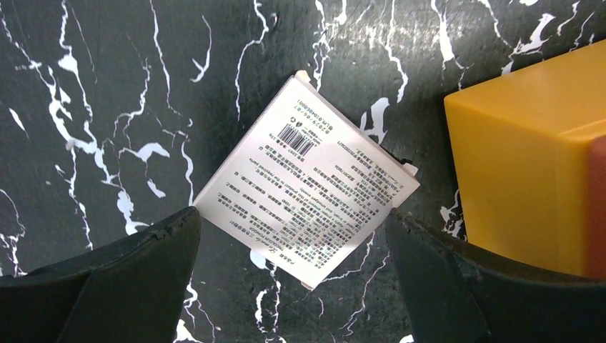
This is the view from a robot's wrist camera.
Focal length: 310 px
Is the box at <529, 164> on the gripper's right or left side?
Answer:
right
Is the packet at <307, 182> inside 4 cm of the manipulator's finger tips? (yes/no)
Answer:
yes
